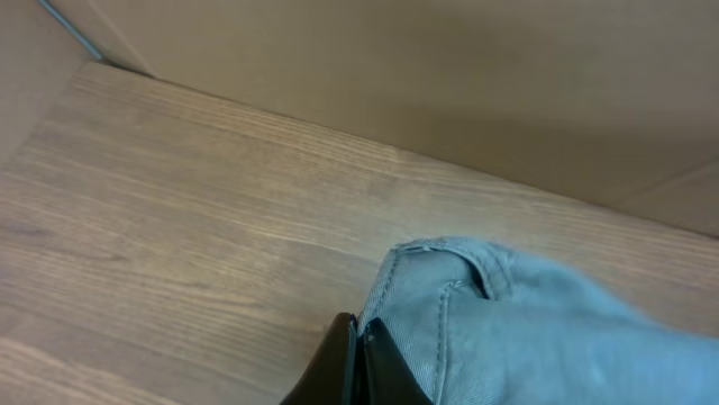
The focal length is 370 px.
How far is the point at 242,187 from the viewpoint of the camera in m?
0.48

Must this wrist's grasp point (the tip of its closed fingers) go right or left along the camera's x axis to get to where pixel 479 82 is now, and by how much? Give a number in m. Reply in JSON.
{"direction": "right", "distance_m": 0.112}

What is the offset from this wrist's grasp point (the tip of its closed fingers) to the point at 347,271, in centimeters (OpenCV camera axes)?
(-1.5, 4.9, 35.3)

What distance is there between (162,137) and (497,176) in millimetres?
464

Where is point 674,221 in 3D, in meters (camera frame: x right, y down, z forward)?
(0.401, 0.022, 0.462)

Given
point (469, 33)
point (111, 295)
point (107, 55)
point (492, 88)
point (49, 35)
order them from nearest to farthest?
1. point (469, 33)
2. point (492, 88)
3. point (111, 295)
4. point (49, 35)
5. point (107, 55)

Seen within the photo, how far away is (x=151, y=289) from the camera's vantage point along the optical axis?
42.8 cm

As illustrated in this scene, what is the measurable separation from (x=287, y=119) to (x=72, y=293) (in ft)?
1.11

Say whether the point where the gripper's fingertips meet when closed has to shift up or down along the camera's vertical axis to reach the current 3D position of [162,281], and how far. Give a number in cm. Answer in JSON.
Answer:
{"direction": "down", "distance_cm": 5.9}

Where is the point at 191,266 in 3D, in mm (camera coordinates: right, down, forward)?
(-206, 76, 441)

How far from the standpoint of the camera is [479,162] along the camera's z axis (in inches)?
18.84

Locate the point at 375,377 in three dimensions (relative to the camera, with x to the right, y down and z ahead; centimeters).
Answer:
(0.3, 3.0, 6.3)

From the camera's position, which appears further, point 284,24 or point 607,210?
point 607,210

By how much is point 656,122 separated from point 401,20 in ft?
0.80

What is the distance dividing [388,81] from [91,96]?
17.47 inches

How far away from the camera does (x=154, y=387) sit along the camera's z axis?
1.282 feet

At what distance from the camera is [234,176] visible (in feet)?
1.60

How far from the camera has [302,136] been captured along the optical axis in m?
0.51

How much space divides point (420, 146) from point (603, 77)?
227 millimetres

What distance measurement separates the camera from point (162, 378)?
394 millimetres

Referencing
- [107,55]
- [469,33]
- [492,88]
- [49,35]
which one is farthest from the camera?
[107,55]

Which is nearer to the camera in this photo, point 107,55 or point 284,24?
point 284,24

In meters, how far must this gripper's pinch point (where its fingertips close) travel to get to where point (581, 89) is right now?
0.32

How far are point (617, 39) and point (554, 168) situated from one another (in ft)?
0.63

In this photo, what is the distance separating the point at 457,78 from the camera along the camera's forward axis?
346 mm

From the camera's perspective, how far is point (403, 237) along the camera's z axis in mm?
467

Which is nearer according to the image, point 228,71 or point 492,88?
point 492,88
